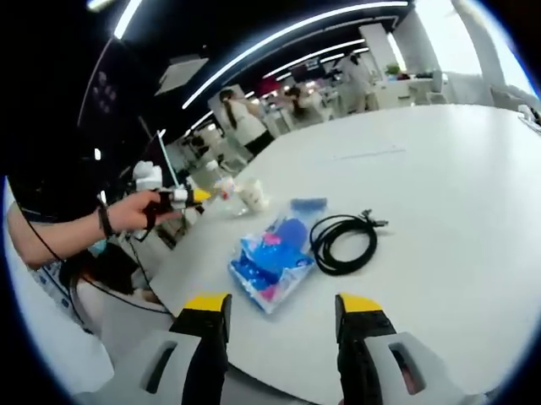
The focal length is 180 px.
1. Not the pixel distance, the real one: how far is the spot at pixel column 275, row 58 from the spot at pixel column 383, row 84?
226cm
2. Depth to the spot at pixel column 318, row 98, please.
219cm
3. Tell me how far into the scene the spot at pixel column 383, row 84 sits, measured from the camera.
195cm
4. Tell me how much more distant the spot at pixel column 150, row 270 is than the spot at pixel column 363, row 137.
72cm
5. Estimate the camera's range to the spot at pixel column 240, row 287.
30cm
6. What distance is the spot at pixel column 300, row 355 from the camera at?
17cm
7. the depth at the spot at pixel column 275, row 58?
277cm
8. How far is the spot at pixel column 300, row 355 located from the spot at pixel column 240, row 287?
17cm
